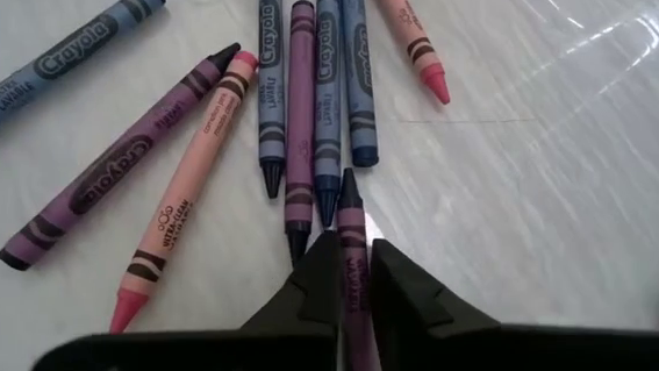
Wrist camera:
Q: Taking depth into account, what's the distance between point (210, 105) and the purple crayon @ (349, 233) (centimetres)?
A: 6.0 cm.
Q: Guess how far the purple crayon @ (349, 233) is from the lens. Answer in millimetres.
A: 112 mm.
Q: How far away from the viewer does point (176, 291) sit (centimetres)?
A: 10.6 cm.
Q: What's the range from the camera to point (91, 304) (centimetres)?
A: 10.2 cm.
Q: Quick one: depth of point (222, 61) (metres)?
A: 0.126 m.
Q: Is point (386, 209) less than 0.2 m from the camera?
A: Yes.
